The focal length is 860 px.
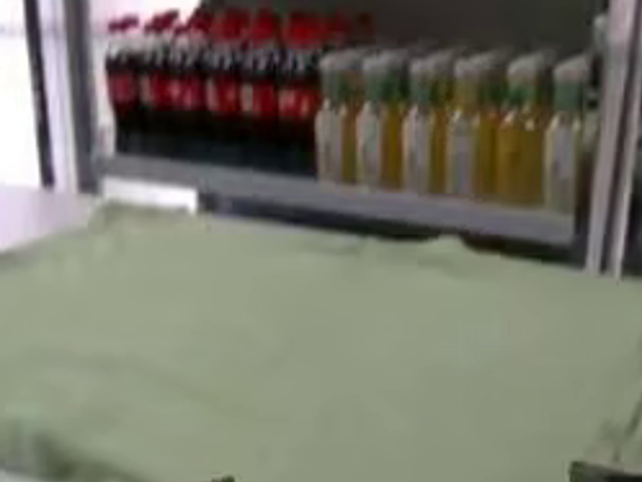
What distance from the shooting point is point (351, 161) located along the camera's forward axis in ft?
3.22

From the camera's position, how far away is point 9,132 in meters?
2.81

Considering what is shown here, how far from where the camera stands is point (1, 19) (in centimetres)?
266.9

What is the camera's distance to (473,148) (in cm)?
87.4
